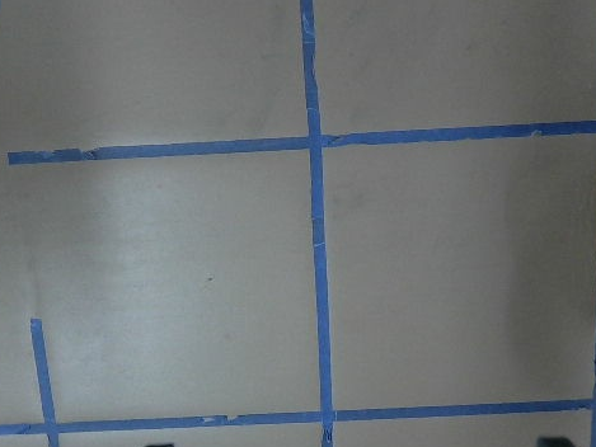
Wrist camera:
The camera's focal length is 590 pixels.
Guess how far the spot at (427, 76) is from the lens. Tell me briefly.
0.467 meters from the camera.
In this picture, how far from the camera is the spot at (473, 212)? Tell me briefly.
Close to 0.484 meters.
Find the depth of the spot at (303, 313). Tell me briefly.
It's about 0.502 meters away.
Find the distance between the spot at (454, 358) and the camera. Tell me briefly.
0.506 meters or so.
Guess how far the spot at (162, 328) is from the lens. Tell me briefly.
The depth is 0.508 meters.
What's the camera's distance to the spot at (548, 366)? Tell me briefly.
Its depth is about 0.505 meters.
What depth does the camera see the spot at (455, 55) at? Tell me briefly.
Somewhere near 0.464 meters.
